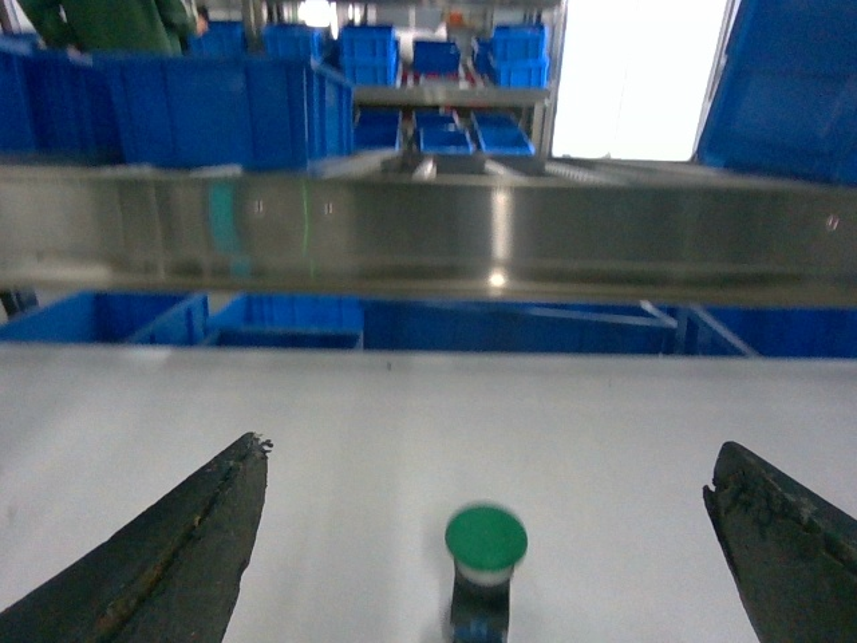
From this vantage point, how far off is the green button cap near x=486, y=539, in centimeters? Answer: Around 24.2 cm.
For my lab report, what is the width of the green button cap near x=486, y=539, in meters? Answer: Roughly 0.036 m.
